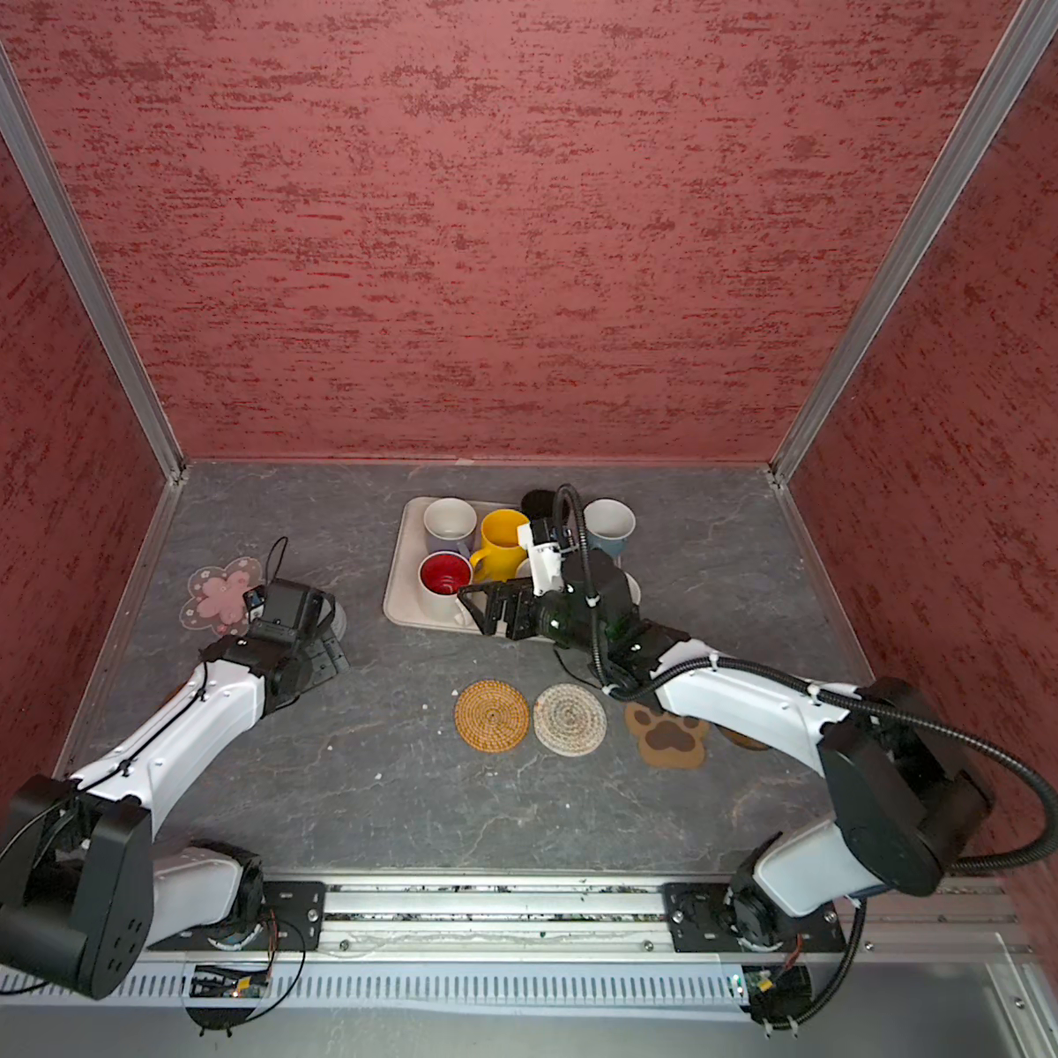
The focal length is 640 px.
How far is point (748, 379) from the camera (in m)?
1.114
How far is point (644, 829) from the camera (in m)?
0.828
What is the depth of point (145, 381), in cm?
112.4
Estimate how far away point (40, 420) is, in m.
0.883
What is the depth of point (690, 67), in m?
0.752
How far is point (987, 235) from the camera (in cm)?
80.3
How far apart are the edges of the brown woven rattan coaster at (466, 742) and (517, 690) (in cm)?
10.6
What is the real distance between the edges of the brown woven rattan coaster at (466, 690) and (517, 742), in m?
0.102
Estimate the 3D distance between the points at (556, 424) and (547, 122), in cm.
51.4
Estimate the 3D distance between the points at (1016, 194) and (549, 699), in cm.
85.5
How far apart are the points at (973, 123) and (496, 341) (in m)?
0.655
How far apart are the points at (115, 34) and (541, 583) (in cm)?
80.7
